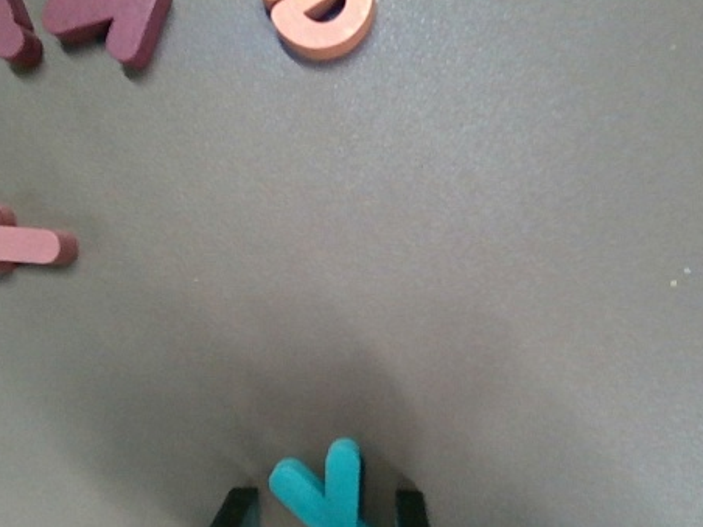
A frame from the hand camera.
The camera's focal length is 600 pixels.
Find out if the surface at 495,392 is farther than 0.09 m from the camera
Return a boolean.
true

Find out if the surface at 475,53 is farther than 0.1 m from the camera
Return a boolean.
true

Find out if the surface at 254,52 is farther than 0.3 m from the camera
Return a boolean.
false

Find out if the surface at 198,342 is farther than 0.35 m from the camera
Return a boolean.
false

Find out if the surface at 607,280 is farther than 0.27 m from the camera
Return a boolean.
false

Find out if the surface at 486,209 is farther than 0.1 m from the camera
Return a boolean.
true

